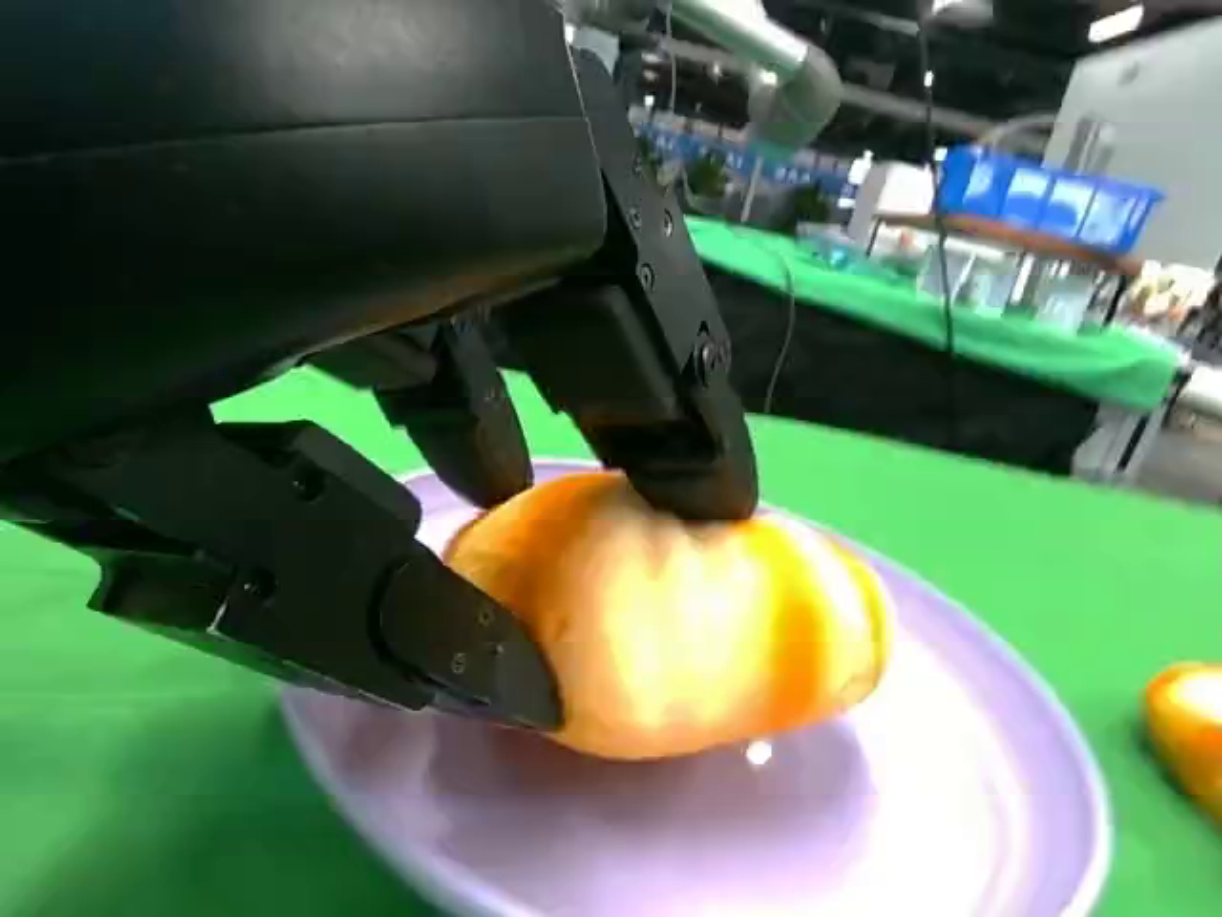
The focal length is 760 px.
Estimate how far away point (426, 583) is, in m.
0.10
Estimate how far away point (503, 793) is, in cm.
15.0
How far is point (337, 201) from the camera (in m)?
0.06
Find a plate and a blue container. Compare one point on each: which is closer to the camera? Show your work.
Plate: at (951, 797), depth: about 17.6 cm
Blue container: at (1096, 211), depth: about 84.5 cm
Compare the depths: 17.6 < 84.5
Closer to the camera: plate
